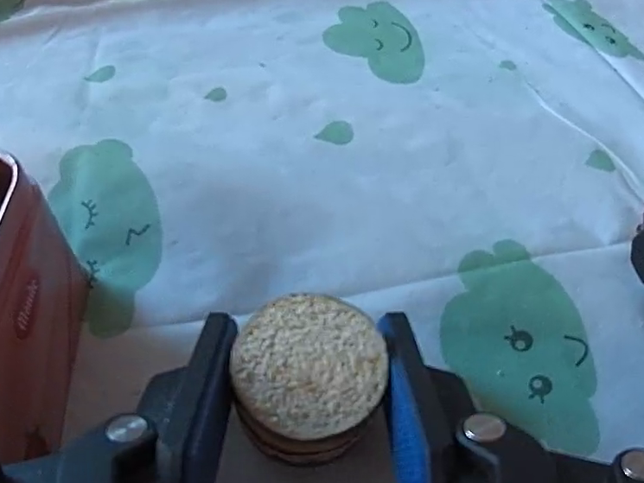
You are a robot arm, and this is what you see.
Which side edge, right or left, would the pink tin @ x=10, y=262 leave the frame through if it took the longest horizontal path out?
Right

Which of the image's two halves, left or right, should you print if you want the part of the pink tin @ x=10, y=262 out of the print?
Right

